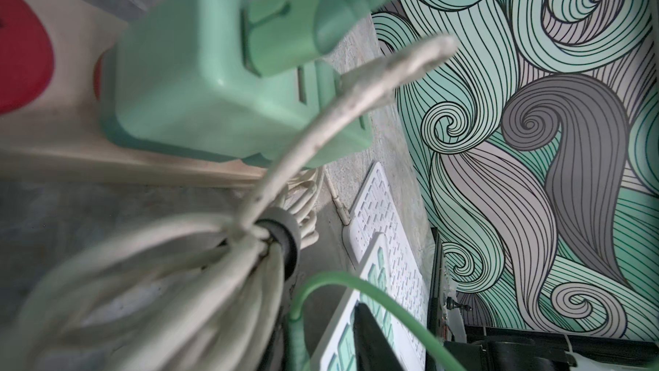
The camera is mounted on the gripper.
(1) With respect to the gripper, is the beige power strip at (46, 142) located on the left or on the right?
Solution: left
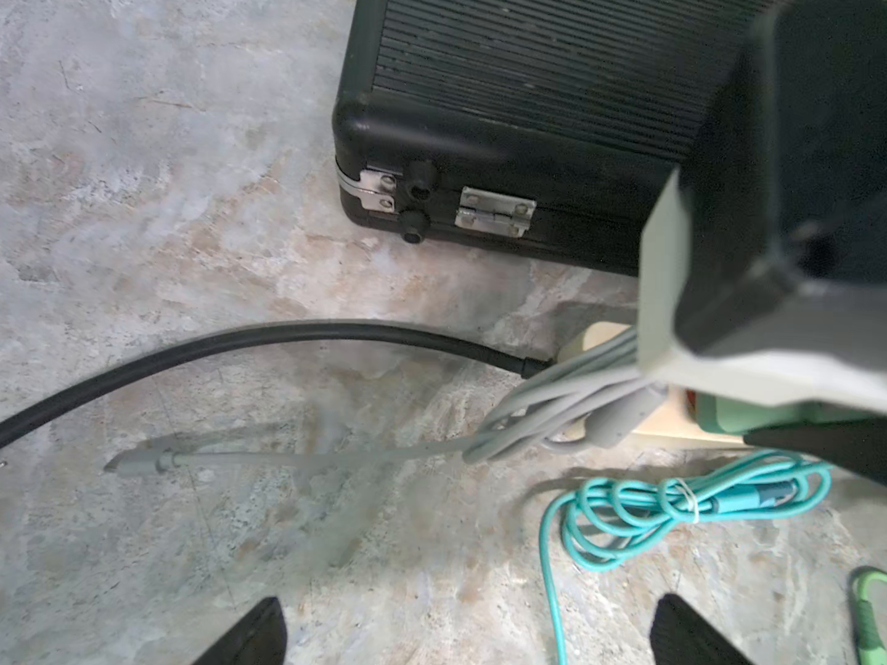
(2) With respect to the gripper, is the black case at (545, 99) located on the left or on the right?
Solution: right
